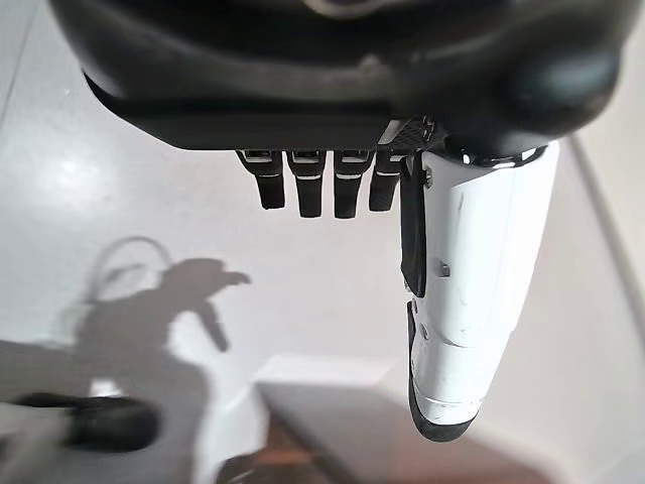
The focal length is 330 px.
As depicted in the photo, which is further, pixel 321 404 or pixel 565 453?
pixel 565 453

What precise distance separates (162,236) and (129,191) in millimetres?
98

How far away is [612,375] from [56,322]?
5.920ft

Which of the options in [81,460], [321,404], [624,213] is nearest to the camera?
[81,460]

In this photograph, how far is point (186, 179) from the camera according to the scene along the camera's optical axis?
633 millimetres

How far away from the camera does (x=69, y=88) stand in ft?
1.904

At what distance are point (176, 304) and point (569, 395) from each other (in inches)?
50.73

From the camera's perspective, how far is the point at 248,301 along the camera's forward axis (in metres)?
0.623

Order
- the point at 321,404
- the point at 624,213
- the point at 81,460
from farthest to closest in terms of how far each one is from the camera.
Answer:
the point at 624,213, the point at 321,404, the point at 81,460

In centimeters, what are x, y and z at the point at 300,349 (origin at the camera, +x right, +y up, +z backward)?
(-6.1, -22.3, -65.0)

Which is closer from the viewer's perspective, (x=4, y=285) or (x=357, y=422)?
(x=4, y=285)

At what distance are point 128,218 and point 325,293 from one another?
40.1 centimetres

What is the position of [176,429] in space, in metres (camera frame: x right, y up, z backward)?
(-0.240, -0.297, -0.505)

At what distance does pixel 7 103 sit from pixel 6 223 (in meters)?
0.209

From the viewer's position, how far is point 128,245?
54.8cm

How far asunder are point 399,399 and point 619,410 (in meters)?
1.146

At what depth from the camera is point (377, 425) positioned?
2.262 ft

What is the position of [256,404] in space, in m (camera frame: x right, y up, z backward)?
(-0.132, -0.295, -0.576)

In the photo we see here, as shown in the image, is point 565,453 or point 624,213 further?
point 624,213

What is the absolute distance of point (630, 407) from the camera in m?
1.319

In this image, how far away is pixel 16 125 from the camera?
0.521 meters

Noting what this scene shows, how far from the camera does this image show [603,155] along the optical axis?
1.617m

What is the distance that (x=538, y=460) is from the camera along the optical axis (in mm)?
937
